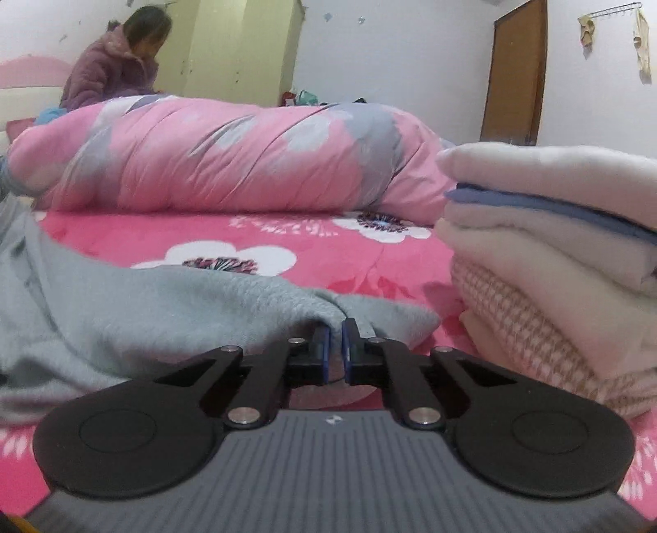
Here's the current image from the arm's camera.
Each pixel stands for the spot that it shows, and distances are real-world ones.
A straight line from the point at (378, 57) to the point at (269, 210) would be 205.5 centimetres long.
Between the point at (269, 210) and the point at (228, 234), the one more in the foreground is the point at (228, 234).
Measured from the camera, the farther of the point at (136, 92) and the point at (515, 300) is the point at (136, 92).
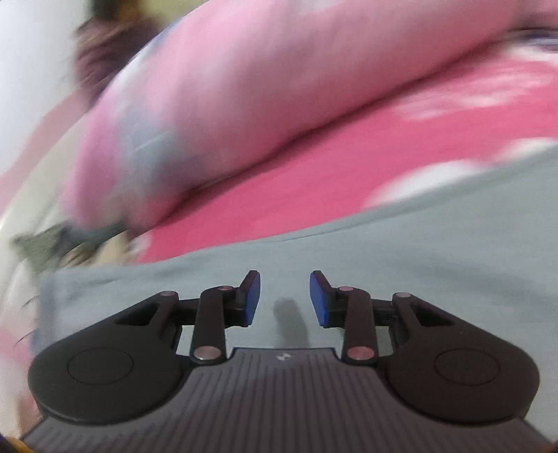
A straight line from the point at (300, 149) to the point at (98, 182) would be 33.5 centimetres long.
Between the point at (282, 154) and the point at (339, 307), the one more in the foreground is the point at (339, 307).
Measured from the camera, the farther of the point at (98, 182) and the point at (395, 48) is the point at (98, 182).
